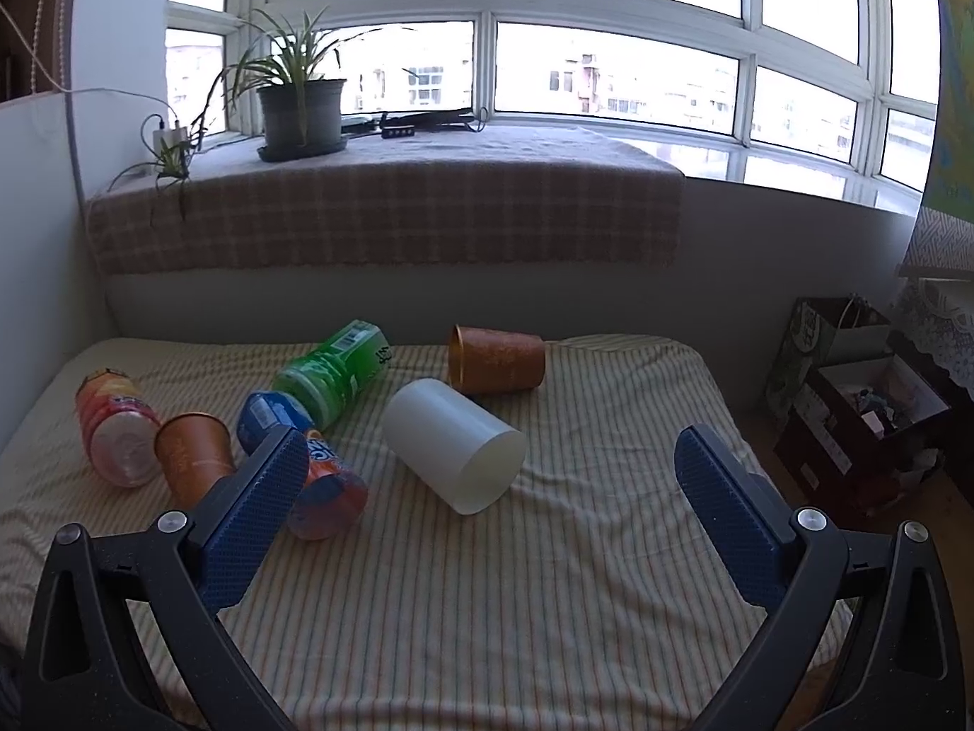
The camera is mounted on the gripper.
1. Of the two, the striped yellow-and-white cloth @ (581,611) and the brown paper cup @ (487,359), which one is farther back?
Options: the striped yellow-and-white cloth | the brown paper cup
the brown paper cup
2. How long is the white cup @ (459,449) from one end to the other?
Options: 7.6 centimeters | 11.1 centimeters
11.1 centimeters
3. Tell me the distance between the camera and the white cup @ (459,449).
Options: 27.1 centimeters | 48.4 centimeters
27.1 centimeters
